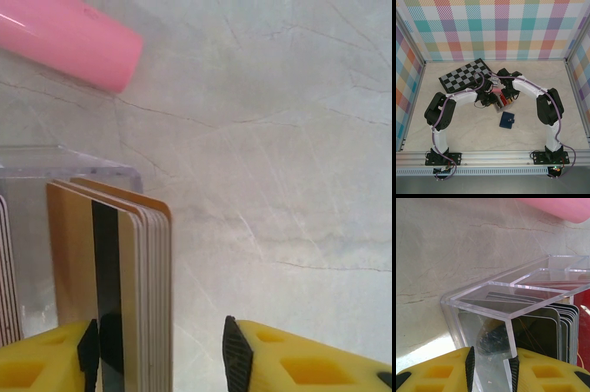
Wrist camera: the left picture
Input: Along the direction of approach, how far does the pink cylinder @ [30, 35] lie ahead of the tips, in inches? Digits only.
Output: 2.1
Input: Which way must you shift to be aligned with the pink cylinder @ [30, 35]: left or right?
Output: left
